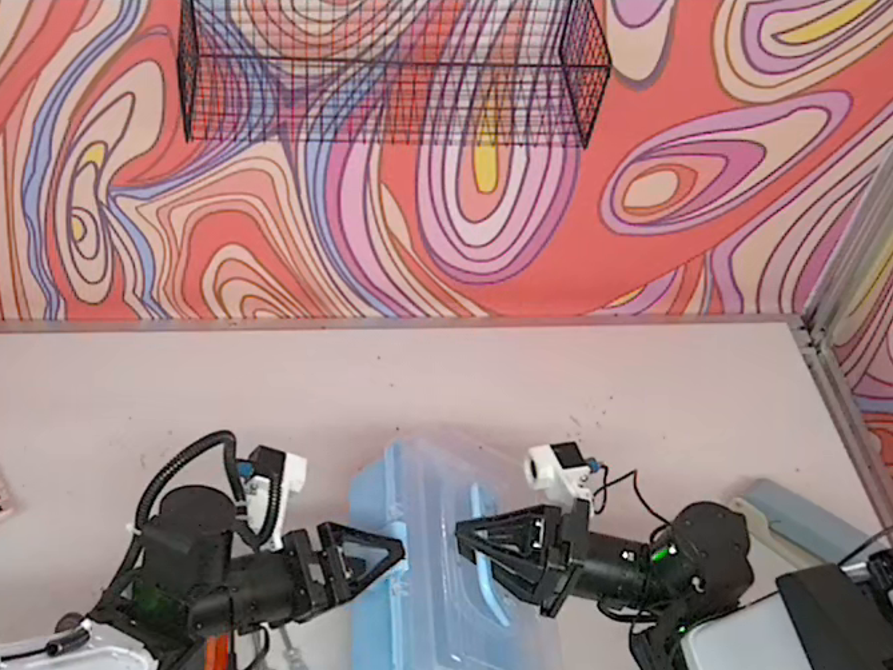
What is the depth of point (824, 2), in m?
0.975
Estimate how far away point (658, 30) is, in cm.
100.3
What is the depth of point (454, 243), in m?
1.203
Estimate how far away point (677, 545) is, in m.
0.736
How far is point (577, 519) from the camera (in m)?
0.798
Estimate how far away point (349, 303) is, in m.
1.271
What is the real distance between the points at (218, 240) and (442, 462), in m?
0.432
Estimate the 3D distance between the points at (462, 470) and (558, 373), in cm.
30.0
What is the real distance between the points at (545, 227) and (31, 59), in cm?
61.3
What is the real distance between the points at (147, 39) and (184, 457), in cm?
51.7
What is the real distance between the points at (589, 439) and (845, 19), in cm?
50.0
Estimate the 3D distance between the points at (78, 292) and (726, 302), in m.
0.839
